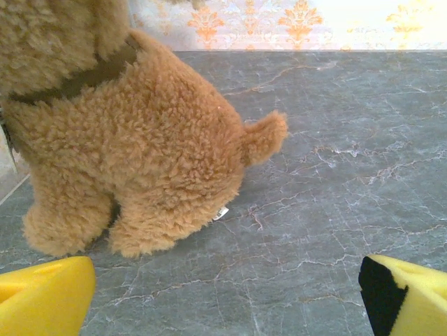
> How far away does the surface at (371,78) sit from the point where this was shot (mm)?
Maybe 329 mm.
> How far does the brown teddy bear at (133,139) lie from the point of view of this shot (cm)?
About 14.8 cm from the camera.
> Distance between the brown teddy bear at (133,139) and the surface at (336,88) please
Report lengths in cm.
~26.4 cm
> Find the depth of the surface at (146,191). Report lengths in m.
It's about 0.165 m away.
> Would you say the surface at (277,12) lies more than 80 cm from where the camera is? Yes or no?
No
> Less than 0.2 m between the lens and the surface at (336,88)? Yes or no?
No
